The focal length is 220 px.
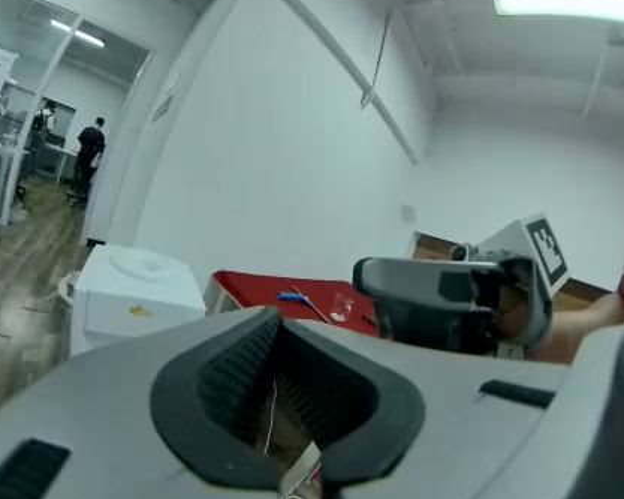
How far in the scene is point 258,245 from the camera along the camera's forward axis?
1130 mm

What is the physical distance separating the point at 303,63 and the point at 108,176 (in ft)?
7.418

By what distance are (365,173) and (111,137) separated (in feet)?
8.528

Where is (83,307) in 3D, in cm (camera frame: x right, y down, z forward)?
(-45.3, 14.2, 32.5)

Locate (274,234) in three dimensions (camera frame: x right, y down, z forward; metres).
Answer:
(-0.197, -0.078, 1.185)

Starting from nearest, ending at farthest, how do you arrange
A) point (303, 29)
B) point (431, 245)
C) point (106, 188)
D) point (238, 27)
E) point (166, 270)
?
1. point (166, 270)
2. point (238, 27)
3. point (303, 29)
4. point (106, 188)
5. point (431, 245)

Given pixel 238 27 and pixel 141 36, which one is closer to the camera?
pixel 238 27

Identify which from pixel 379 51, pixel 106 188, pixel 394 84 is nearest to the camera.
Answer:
pixel 379 51

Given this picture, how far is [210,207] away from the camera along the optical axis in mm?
876

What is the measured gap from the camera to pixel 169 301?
0.449 metres

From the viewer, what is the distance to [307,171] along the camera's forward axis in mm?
1207

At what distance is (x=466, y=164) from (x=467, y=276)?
2735 millimetres

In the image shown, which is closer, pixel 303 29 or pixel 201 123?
pixel 201 123

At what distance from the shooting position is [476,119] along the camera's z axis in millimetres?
2090

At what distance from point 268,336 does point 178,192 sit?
854 millimetres

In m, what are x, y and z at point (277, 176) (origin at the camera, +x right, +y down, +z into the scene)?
(-0.167, -0.363, 1.070)

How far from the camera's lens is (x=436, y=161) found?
2.348 meters

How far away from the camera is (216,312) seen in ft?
3.426

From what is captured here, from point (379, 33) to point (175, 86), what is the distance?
151.0cm

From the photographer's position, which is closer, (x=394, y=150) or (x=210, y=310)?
(x=210, y=310)

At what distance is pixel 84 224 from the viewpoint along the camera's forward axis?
1756 mm

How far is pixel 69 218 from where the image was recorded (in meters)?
2.061

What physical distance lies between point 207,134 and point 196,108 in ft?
0.357
